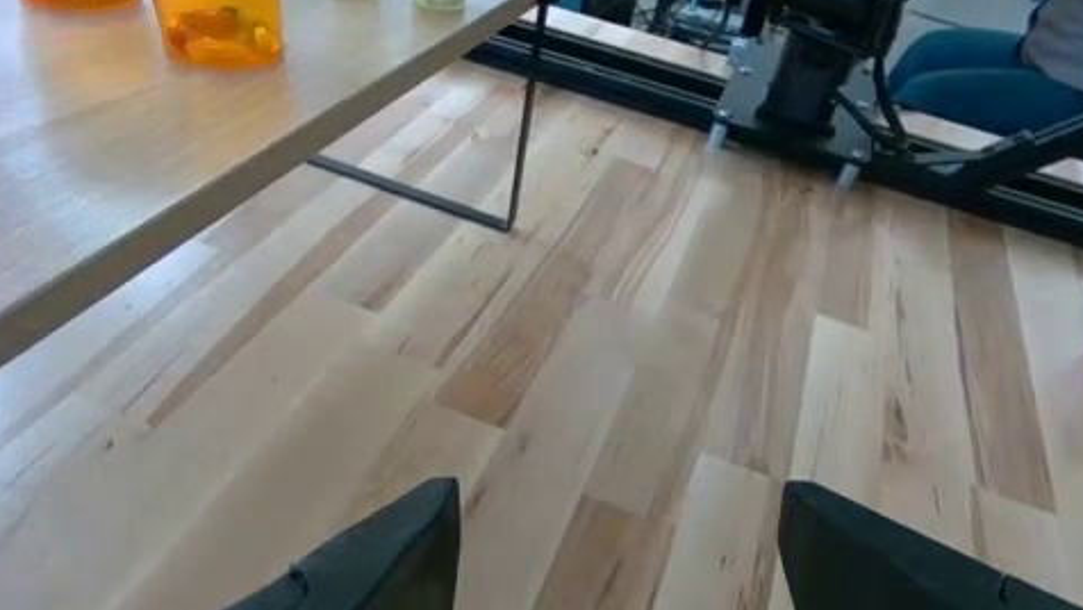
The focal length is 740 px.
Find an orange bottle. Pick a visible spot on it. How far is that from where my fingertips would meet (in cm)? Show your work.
Where the fingertips would meet: at (636, 518), depth ~ 11.0 cm
Orange bottle: at (221, 17), depth ~ 23.8 cm
Ahead = object depth - fingertip depth = 23.8 - 11.0 = 12.8 cm
Right of the fingertips ~ -12.3 cm
Down from the fingertips ~ -14.1 cm
Straight-line distance = sqrt(ahead**2 + right**2 + down**2) = sqrt(12.8**2 + (-12.3)**2 + (-14.1)**2) = 22.7 cm
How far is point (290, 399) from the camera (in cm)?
34.0
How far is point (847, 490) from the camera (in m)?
0.354
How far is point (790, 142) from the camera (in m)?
0.585
